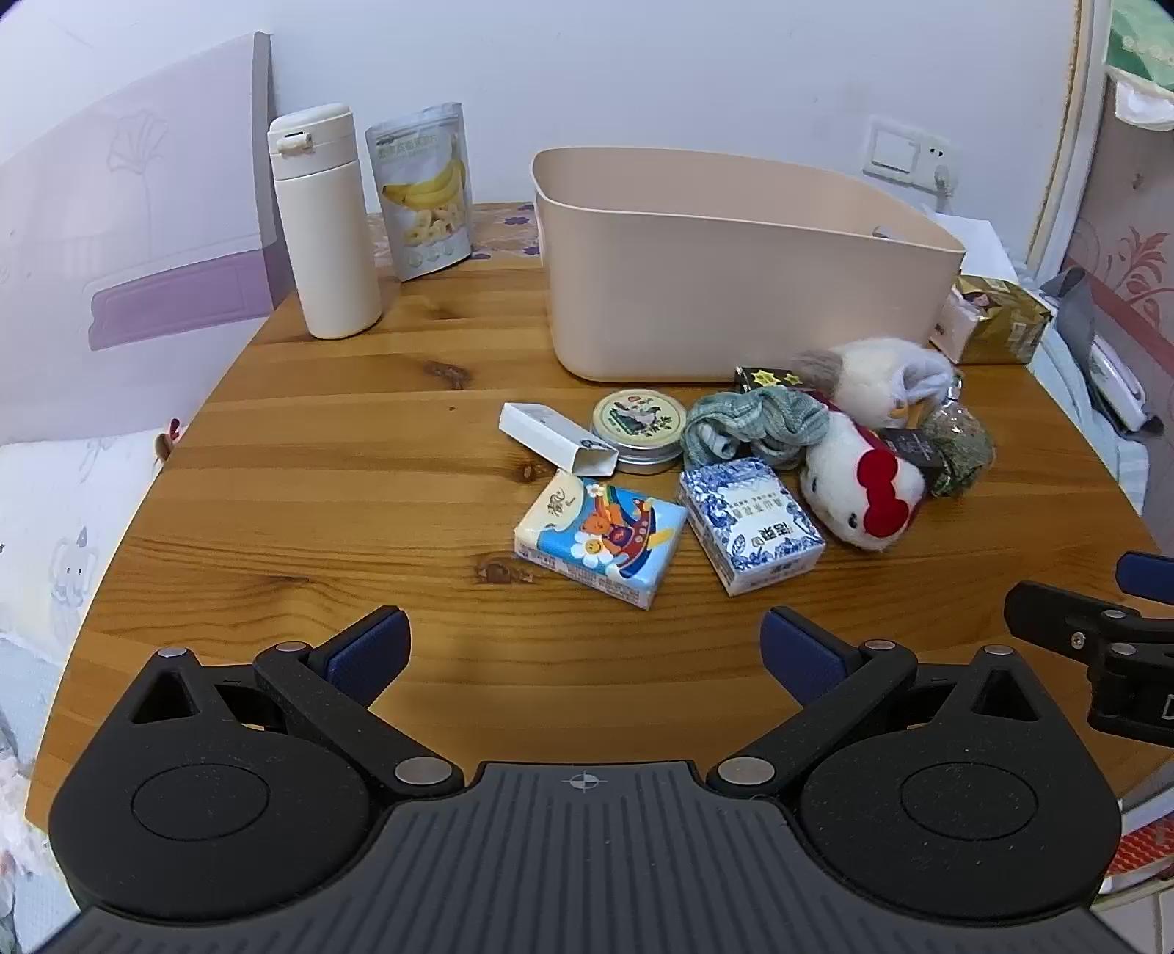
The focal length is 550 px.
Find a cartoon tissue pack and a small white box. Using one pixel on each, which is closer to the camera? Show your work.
Cartoon tissue pack: at (601, 534), depth ≈ 22.9 cm
Small white box: at (552, 435), depth ≈ 26.2 cm
Comparison: 22.9 < 26.2
Closer: cartoon tissue pack
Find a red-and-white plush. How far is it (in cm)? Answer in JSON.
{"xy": [858, 485], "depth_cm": 22.7}
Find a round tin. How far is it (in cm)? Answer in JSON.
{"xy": [642, 422], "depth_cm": 28.5}
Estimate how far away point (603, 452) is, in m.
0.270
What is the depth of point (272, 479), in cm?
27.9
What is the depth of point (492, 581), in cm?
23.8
